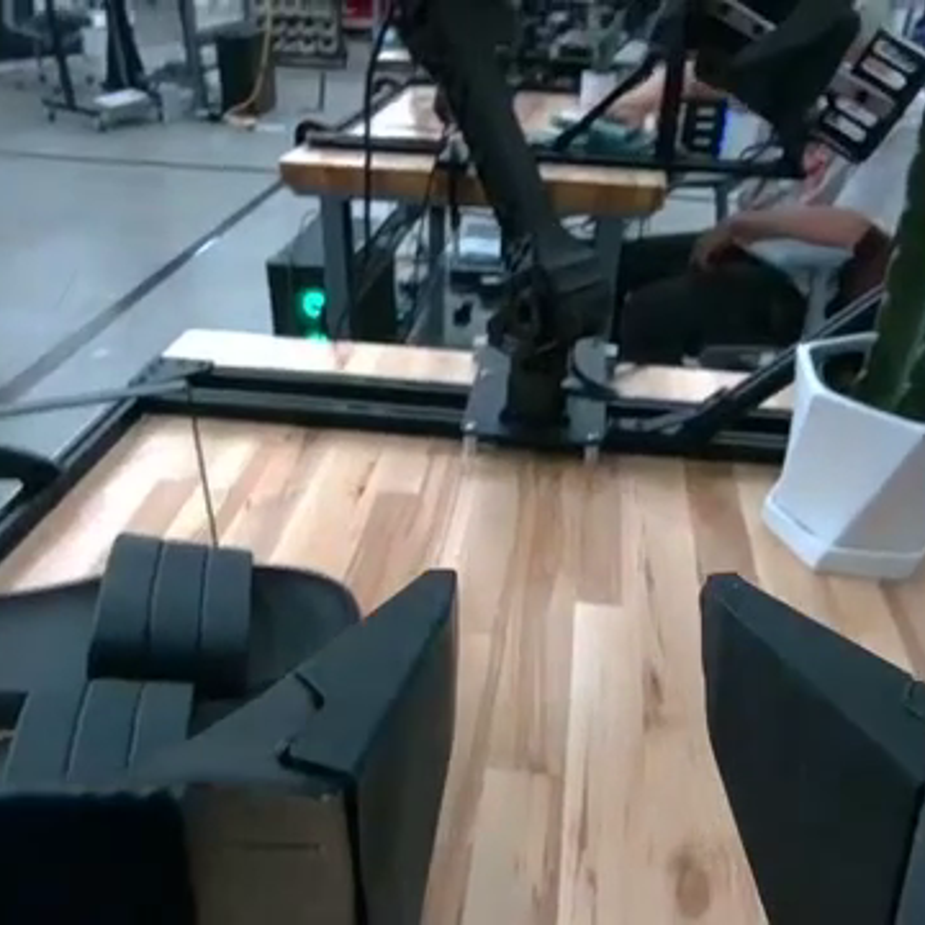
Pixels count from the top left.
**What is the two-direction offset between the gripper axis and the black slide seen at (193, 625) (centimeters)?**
16.9 centimeters left, 15.4 centimeters down

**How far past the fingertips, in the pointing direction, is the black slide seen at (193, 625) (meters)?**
Approx. 0.258 meters

